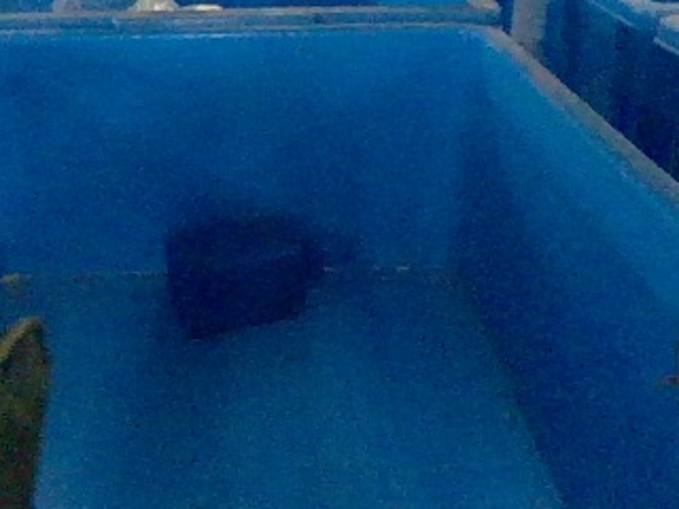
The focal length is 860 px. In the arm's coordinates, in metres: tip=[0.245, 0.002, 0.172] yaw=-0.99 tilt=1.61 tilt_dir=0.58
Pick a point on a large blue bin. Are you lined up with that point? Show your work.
Large blue bin: at (448, 457)
Going straight down, the gripper lands: below the picture
Offset right in the picture ≈ 0.067 m
Offset up in the picture ≈ 0.197 m
Picture right, in the arm's axes = (cos(yaw), sin(yaw)) = (cos(-0.99), sin(-0.99)) = (0.549, -0.836)
Picture up, in the arm's axes = (-sin(yaw), cos(yaw)) = (0.836, 0.549)
Move = offset right × picture right + offset up × picture up = 0.067 × (0.549, -0.836) + 0.197 × (0.836, 0.549) = (0.201, 0.052) m
Target = tip + move = (0.245, 0.002) + (0.201, 0.052) = (0.446, 0.054) m
Length of the move = √(0.201² + 0.052²) = 0.208 m
Lined up (within 0.02 m)? 0.208 ≥ 0.02, so no
